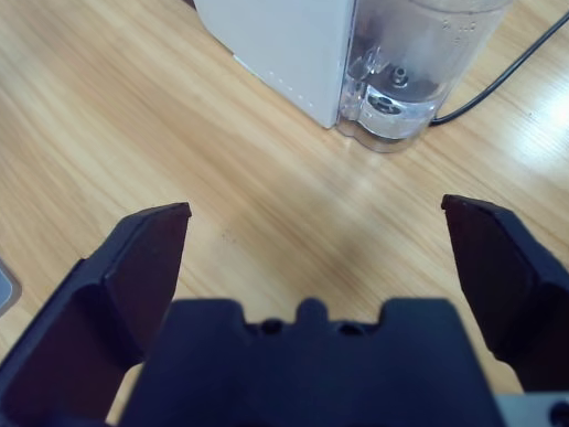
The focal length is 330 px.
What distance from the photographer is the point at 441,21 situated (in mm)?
160

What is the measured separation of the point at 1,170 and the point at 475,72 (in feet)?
1.47

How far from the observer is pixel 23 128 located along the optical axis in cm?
31.7

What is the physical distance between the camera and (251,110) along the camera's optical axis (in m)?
0.31

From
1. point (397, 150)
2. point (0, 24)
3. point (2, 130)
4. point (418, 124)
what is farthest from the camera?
point (0, 24)

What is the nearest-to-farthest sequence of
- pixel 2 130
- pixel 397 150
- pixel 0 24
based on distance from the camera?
pixel 397 150, pixel 2 130, pixel 0 24

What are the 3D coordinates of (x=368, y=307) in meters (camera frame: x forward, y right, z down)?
(0.249, 0.066, 0.073)

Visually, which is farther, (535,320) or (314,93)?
(314,93)

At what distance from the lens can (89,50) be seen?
344 millimetres

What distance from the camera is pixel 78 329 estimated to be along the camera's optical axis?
2.80 inches

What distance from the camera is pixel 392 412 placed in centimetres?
4.1

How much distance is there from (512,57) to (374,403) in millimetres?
396

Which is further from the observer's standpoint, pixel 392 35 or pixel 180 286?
pixel 180 286

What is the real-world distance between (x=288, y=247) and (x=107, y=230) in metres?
0.15

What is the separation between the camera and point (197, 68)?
330 millimetres

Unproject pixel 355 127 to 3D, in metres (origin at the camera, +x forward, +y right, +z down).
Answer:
(0.281, 0.061, -0.074)

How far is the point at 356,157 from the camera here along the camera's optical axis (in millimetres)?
291

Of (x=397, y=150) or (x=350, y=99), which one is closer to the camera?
(x=350, y=99)

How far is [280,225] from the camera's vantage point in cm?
27.5

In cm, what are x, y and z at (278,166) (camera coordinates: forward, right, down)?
(29.2, -0.5, -4.2)

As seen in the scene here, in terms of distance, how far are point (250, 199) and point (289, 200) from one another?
0.03 m

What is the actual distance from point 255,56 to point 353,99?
0.10m

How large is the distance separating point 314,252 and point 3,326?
245 mm
